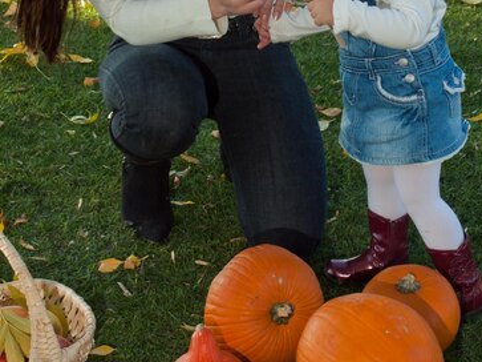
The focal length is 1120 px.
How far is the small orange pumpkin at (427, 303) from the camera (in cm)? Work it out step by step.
Edges: (375, 275), (457, 334)
Real size ≈ 27.1 cm
Size in the image = sqrt((457 - 375)^2 + (334 - 275)^2) = 101 px
Depth = focal length * real size / size in the image = 1120 * 27.1 / 101 = 300.5 cm
